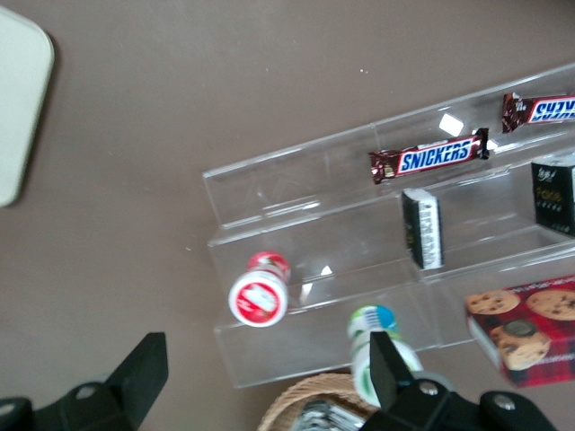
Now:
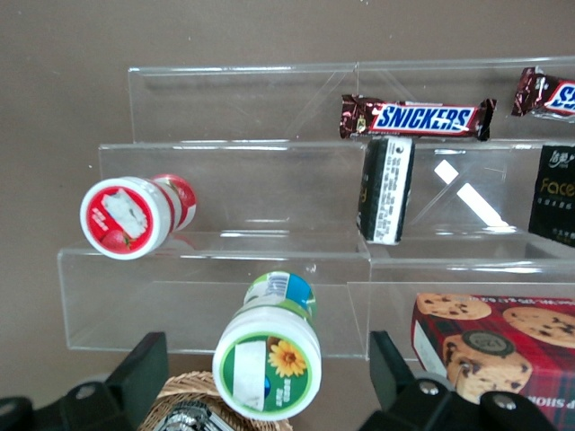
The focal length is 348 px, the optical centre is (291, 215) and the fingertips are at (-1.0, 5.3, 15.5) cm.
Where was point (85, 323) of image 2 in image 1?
[245, 370]
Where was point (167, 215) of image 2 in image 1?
[285, 290]
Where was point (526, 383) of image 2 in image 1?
[549, 350]
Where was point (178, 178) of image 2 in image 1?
[271, 253]
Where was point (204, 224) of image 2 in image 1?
[293, 275]
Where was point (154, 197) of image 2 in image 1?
[275, 282]
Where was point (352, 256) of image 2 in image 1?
[413, 283]
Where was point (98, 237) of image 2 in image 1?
[247, 317]
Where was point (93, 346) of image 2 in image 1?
[253, 383]
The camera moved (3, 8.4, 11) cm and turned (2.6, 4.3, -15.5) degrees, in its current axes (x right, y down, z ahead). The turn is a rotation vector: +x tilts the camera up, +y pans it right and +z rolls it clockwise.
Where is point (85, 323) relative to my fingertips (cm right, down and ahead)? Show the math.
Same point in image 1: (245, 370)
Lens distortion: small
Without the rotation = (245, 370) rotated by (-2.6, -4.3, 15.5) degrees = (173, 370)
Disparity in x = 173 - 85 = 88 px
Pixels from centre = 173 - 291 = -118 px
Depth = (focal length * move right - pixels from centre * move ahead) / disparity = (348 * 3 - (-118) * 11) / 88 = (1044 - (-1298)) / 88 = 2342 / 88 = 26.6 cm
Right of the camera ≈ -16.0 cm
Down from the camera ≈ 8.4 cm
Offset = (right, down, depth) - fingertips = (-16.0, 8.4, 26.6) - (-1.0, 5.3, 15.5) = (-15.0, 3.1, 11.1) cm
Between the fingers? no
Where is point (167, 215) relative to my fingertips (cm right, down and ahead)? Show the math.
Same point in image 1: (285, 290)
Lens distortion: small
Without the rotation = (285, 290) rotated by (-2.6, -4.3, 15.5) degrees = (237, 299)
Disparity in y = 299 - 215 = 84 px
Pixels from centre = 299 - 215 = 84 px
Depth = (focal length * move down - pixels from centre * move ahead) / disparity = (348 * 8.4 - 84 * 11) / 84 = (2923.2 - 924) / 84 = 1999.2 / 84 = 23.8 cm
Right of the camera = (x - centre x) * depth / focal length = (167 - 291) * 23.8 / 348 = -8.5 cm
Down from the camera = (y - centre y) * depth / focal length = (215 - 215) * 23.8 / 348 = 0.0 cm
Offset = (right, down, depth) - fingertips = (-8.5, 0.0, 23.8) - (-1.0, 5.3, 15.5) = (-7.5, -5.3, 8.3) cm
Between the fingers? no
